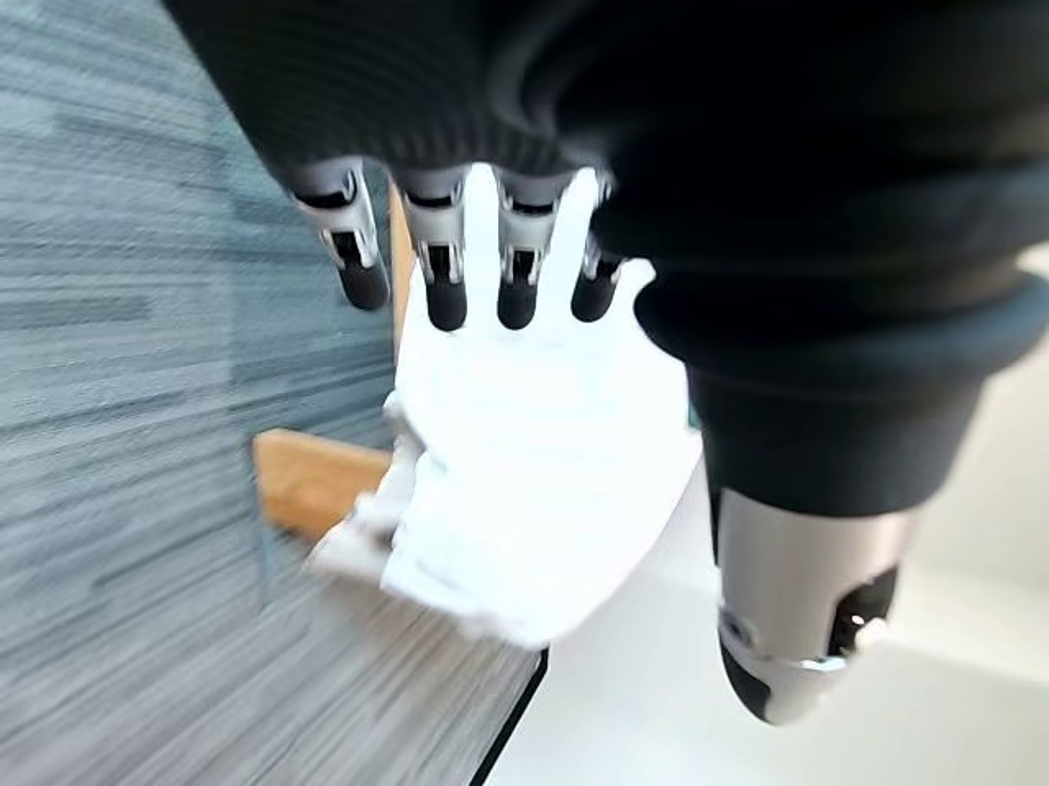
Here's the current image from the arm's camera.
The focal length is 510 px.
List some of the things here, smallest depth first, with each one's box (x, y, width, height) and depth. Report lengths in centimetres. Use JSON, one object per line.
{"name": "white cloth", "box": [313, 167, 389, 480], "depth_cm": 51.3}
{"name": "wooden chair", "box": [252, 185, 161, 355], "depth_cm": 68.2}

